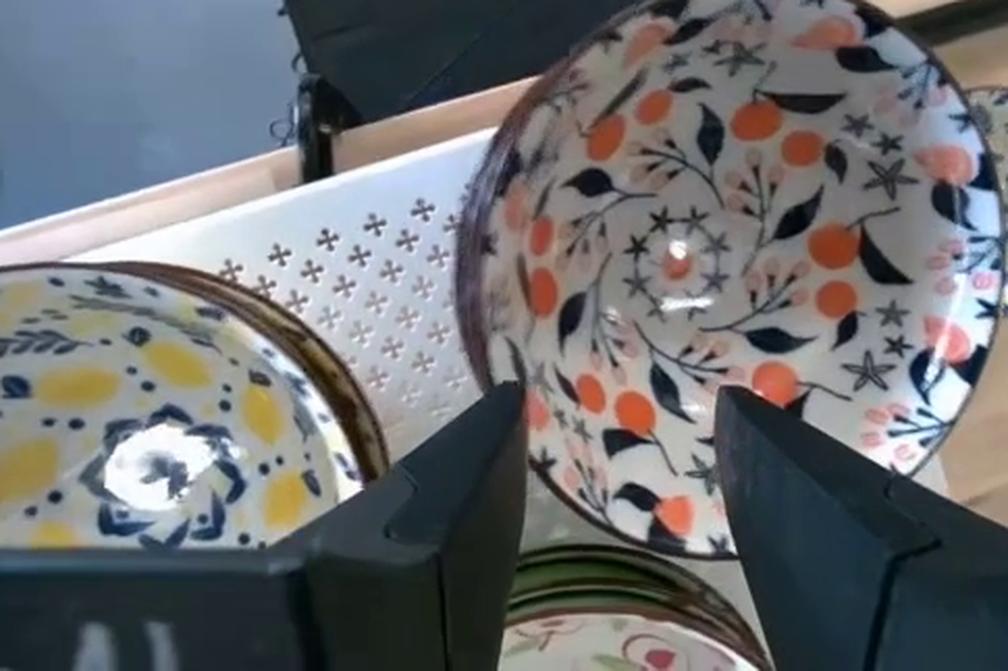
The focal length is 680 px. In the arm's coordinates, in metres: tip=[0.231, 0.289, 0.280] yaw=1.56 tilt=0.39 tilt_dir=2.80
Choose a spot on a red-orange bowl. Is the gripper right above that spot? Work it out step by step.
Red-orange bowl: pixel (736, 258)
Spot straight below the gripper: (583, 382)
Offset right in the image ~ 0.044 m
Offset up in the image ~ 0.032 m
Image right, in the arm's axes = (cos(yaw), sin(yaw)) = (cos(1.56), sin(1.56)) = (0.011, 1.000)
Image up, in the arm's axes = (-sin(yaw), cos(yaw)) = (-1.000, 0.011)
Move = offset right * image right + offset up * image up = 0.044 * (0.011, 1.000) + 0.032 * (-1.000, 0.011) = (-0.032, 0.044) m
New position = tip + move = (0.231, 0.289) + (-0.032, 0.044) = (0.199, 0.333) m
Distance to move = sqrt((-0.032)**2 + 0.044**2) = 0.054 m
Lined up (within 0.02 m)? 0.054 >= 0.02, so no
